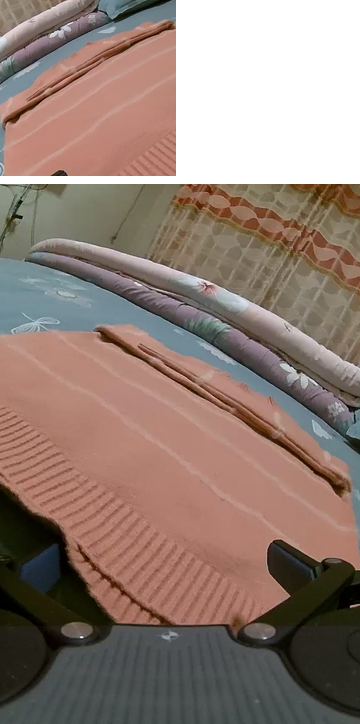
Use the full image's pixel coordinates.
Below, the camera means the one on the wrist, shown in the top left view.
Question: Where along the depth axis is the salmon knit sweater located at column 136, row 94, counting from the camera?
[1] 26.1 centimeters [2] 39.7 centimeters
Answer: [1] 26.1 centimeters

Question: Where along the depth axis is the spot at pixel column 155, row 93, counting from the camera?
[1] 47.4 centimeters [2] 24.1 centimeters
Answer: [2] 24.1 centimeters

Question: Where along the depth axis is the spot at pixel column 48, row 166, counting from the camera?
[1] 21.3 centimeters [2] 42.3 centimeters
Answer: [1] 21.3 centimeters

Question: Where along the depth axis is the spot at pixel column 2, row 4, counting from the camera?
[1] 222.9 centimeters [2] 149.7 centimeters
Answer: [1] 222.9 centimeters

